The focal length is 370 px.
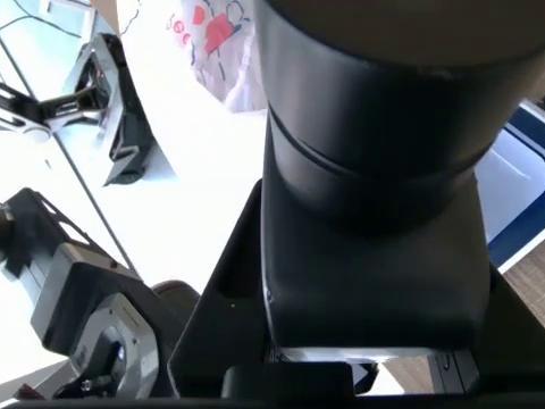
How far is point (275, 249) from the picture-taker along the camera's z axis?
0.070 metres

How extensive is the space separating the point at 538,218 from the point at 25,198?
28.22 inches

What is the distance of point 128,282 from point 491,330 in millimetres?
512

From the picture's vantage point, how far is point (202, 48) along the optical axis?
388 millimetres

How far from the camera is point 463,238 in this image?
0.068 meters

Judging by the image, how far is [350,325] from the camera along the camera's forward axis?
6.6 centimetres

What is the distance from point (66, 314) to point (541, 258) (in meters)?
0.569

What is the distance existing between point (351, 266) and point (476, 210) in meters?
0.028

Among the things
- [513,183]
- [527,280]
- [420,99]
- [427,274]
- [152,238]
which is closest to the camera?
[420,99]

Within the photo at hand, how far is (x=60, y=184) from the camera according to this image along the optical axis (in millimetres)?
2767

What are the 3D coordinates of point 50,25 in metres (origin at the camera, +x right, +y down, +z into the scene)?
(-1.431, -1.163, 2.506)

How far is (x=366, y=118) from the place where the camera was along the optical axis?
4.4cm

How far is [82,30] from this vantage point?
7.240ft

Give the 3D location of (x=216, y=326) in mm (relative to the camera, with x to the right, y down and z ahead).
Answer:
(-11, 25, 78)

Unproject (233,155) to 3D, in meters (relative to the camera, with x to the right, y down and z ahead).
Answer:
(-0.028, -0.037, 0.278)

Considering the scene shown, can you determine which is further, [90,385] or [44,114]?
[44,114]

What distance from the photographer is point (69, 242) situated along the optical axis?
563mm

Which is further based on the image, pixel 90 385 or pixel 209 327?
pixel 90 385

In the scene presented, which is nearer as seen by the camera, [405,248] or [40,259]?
[405,248]

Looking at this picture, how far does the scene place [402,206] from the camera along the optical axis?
0.194ft

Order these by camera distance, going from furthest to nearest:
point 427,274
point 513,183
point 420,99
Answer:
point 513,183 → point 427,274 → point 420,99

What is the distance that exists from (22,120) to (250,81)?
5.447 ft

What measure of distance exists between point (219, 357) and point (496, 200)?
0.147m
